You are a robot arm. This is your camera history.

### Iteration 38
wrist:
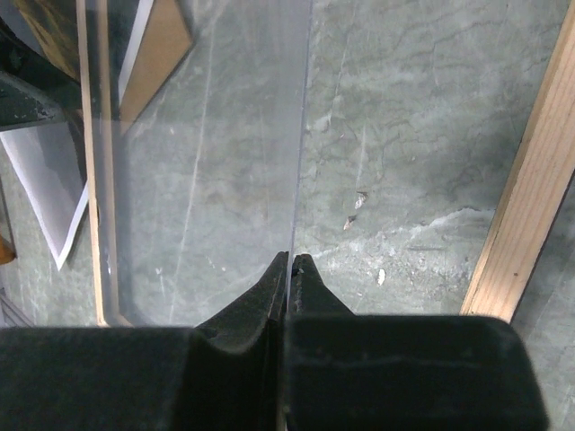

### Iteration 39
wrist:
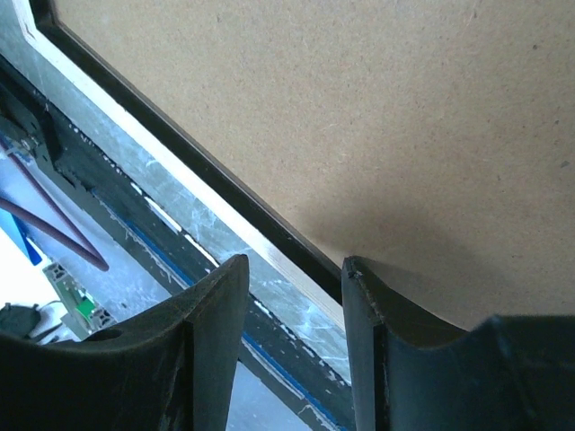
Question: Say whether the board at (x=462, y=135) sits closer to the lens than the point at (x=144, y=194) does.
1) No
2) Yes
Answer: 2) Yes

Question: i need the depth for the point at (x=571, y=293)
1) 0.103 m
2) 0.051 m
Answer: 1) 0.103 m

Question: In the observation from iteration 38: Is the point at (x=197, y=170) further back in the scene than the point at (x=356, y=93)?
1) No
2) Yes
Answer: 2) Yes

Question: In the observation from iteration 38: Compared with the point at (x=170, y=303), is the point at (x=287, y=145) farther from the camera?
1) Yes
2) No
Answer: 2) No

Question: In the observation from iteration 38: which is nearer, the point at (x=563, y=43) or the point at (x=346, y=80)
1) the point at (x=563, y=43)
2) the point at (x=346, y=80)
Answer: 1) the point at (x=563, y=43)

